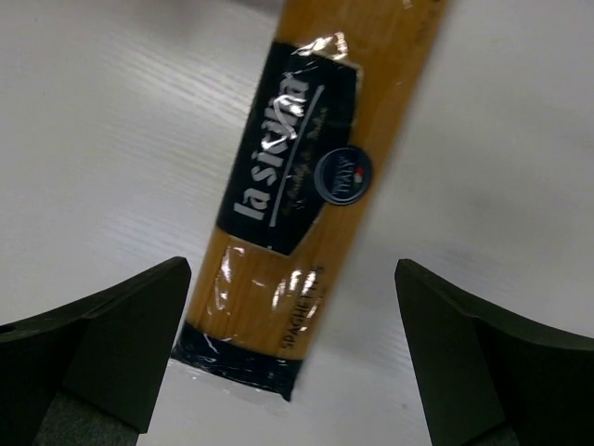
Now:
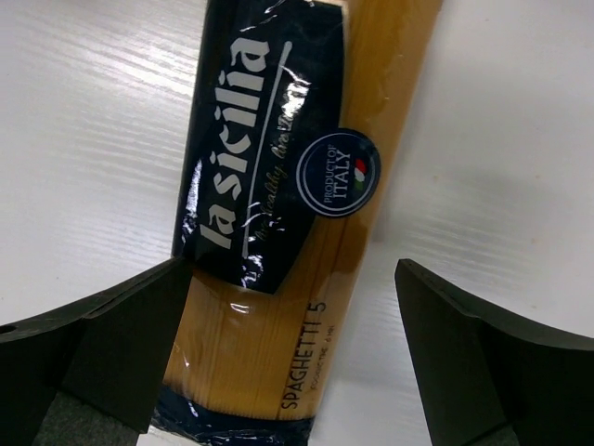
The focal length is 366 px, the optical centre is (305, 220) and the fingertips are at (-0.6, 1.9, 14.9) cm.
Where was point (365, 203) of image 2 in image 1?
[360, 198]
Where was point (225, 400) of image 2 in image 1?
[238, 336]
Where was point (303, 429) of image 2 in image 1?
[293, 371]
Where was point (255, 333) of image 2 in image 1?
[271, 283]
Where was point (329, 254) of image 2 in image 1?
[331, 230]
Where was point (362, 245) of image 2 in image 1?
[355, 227]
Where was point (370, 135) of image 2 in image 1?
[368, 152]
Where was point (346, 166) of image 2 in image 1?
[350, 171]
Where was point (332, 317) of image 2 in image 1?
[327, 279]
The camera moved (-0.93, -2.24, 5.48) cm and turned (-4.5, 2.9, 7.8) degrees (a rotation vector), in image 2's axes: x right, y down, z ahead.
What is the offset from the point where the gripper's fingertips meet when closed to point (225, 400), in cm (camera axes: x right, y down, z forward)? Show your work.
Same point in image 1: (238, 336)
Lens distortion: small
With the camera's turn undone = (238, 336) rotated by (4.5, -2.9, -7.8) degrees = (235, 315)
Shift in y = 315 - 400 = -85 px
Pixels from centre = 315 - 220 = 95 px
Depth = (focal length * move down - pixels from centre * move ahead) / shift = (366 * (-2.24) - 95 * 5.48) / (-85) = (-819.84 - 520.6) / (-85) = -1340.44 / (-85) = 15.8 cm
Right of the camera = (x - centre x) * depth / focal length = (225 - 305) * 15.8 / 366 = -3.5 cm
Down from the camera = (y - centre y) * depth / focal length = (400 - 220) * 15.8 / 366 = 7.8 cm
Offset = (right, down, depth) - fingertips = (-3.5, 7.8, 15.8) - (-0.6, 1.9, 14.9) = (-2.9, 5.9, 0.9) cm
If I closed now, would that point be between the fingertips? no
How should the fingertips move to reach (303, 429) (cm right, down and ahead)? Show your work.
Same point in image 1: (293, 371)
Lens distortion: small
With the camera's turn undone = (293, 371) rotated by (4.5, -2.9, -7.8) degrees = (293, 340)
Shift in y = 340 - 429 = -89 px
Pixels from centre = 340 - 220 = 120 px
Depth = (focal length * move down - pixels from centre * move ahead) / shift = (366 * (-2.24) - 120 * 5.48) / (-89) = (-819.84 - 657.6) / (-89) = -1477.44 / (-89) = 16.6 cm
Right of the camera = (x - centre x) * depth / focal length = (303 - 305) * 16.6 / 366 = -0.1 cm
Down from the camera = (y - centre y) * depth / focal length = (429 - 220) * 16.6 / 366 = 9.5 cm
Offset = (right, down, depth) - fingertips = (-0.1, 9.5, 16.6) - (-0.6, 1.9, 14.9) = (0.5, 7.6, 1.7) cm
If I closed now, would that point be between the fingertips? no
